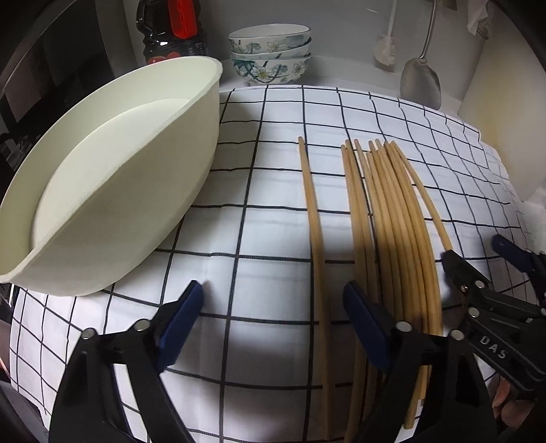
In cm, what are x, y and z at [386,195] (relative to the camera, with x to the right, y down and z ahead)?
(9.3, -2.7, 15.4)

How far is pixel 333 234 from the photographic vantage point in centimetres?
13.9

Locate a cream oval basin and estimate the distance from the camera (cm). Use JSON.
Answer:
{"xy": [102, 170], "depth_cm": 14.8}

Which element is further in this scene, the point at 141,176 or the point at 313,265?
the point at 313,265

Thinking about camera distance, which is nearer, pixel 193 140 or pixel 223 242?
pixel 193 140

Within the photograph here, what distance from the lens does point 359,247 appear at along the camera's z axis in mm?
131

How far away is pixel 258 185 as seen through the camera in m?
0.160

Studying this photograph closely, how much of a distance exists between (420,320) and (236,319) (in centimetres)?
11.9

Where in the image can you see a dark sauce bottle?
[170, 30]

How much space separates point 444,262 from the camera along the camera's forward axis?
12.1 cm

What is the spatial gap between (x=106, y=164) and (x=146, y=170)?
0.137 metres

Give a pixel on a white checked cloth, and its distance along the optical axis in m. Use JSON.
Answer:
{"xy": [273, 170], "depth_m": 0.168}

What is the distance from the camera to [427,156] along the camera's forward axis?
0.189 meters

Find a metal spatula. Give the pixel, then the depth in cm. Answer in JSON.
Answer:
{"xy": [419, 81], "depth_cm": 21.0}

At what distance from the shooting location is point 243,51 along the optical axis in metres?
0.195

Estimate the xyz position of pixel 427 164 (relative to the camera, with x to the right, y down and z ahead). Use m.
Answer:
(0.174, -0.071, 0.181)

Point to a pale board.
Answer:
(504,119)

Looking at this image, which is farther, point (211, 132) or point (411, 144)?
point (411, 144)

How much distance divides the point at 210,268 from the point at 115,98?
0.941ft

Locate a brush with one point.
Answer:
(385, 51)

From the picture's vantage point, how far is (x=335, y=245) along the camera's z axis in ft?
0.441

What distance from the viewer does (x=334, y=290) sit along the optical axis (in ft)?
0.390

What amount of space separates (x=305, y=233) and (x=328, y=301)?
47mm
